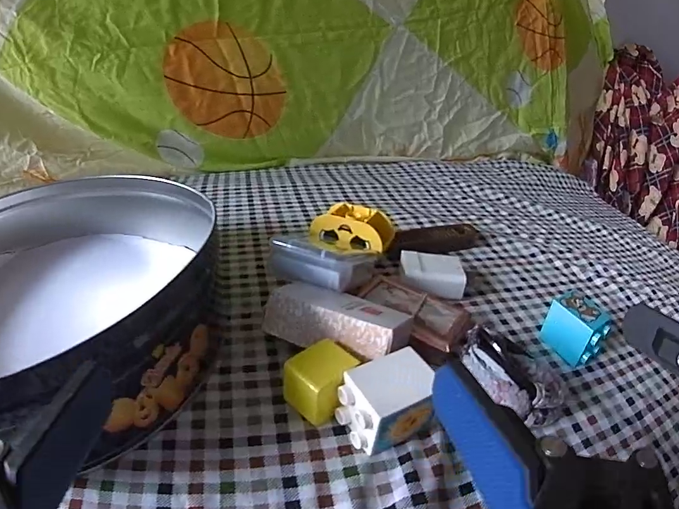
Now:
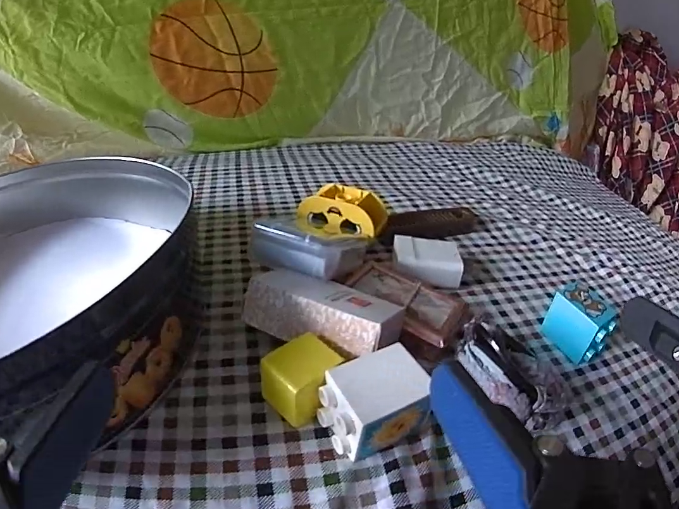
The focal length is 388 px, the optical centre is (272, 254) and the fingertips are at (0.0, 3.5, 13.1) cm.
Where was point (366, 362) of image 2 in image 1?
[379, 364]
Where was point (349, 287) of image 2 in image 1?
[361, 298]
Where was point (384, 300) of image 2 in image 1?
[394, 309]
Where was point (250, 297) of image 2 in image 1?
[270, 308]
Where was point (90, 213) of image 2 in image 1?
[107, 229]
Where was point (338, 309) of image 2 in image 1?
[353, 317]
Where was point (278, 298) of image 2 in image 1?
[297, 308]
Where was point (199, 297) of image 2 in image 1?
[219, 309]
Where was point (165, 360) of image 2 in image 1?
[193, 366]
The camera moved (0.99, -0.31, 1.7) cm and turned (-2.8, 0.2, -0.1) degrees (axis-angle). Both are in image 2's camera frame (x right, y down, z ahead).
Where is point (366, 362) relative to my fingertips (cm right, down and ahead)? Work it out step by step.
In image 1: (379, 364)
Lens distortion: small
Without the rotation = (379, 364) rotated by (2.8, -0.2, 0.1) degrees = (376, 344)
Disparity in y = 344 − 362 = -18 px
Pixels from centre = 344 − 254 = 90 px
Depth = (focal length × move down − pixels from centre × move ahead) ÷ disparity = (388 × (-0.31) − 90 × 1.7) ÷ (-18) = (-120.28 − 153) ÷ (-18) = -273.28 ÷ (-18) = 15.2 cm
Right of the camera ≈ 3.9 cm
Down from the camera ≈ 4.4 cm
Offset = (right, down, depth) − fingertips = (3.9, 4.4, 15.2) − (0.0, 3.5, 13.1) = (3.9, 0.9, 2.1) cm
Would the fingertips close on that exact spot? no
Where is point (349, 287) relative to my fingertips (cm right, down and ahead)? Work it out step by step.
In image 1: (361, 298)
Lens distortion: too large to triangulate
Depth by eye ≈ 21.7 cm
Right of the camera = (x − centre x) × depth ÷ focal length = (349 − 272) × 21.7 ÷ 388 = 4.3 cm
Down from the camera = (y − centre y) × depth ÷ focal length = (287 − 254) × 21.7 ÷ 388 = 1.8 cm
Offset = (right, down, depth) − fingertips = (4.3, 1.8, 21.7) − (0.0, 3.5, 13.1) = (4.3, -1.7, 8.6) cm
Would the fingertips close on that exact spot? no
